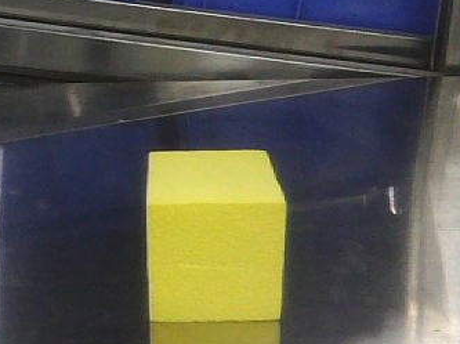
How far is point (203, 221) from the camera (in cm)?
28.9
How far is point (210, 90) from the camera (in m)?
0.684
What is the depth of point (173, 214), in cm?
29.0
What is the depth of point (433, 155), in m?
0.717
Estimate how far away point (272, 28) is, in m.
0.703
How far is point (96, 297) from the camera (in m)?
0.334
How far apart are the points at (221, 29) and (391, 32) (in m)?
0.185
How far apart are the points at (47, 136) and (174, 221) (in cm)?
47.5
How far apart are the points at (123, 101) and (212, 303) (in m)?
0.412
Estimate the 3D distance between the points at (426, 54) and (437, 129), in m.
0.079
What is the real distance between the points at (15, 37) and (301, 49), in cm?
29.0
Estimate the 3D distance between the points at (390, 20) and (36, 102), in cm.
38.7
